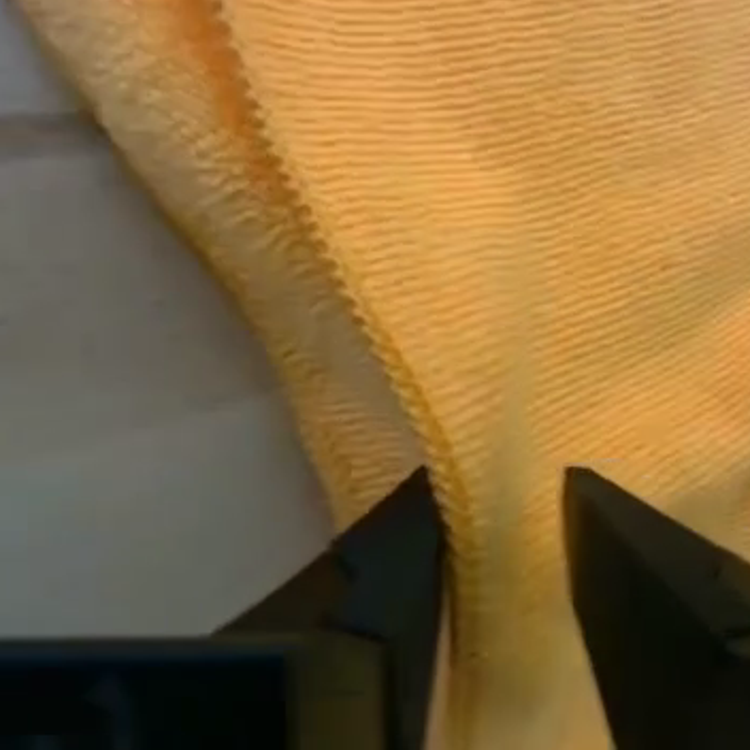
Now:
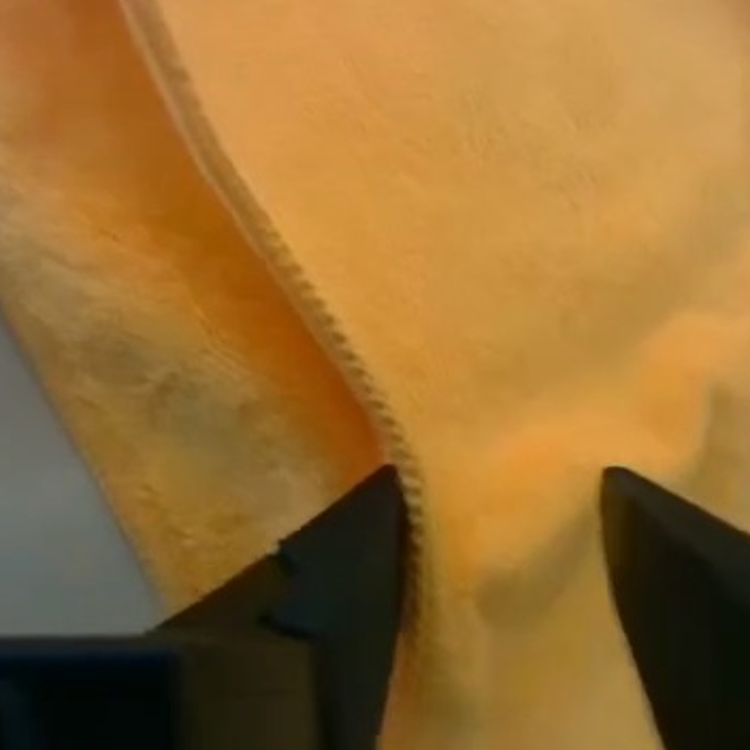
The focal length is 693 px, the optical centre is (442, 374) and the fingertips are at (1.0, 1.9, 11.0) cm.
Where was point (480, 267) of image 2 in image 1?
[558, 246]
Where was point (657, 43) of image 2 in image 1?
[746, 13]
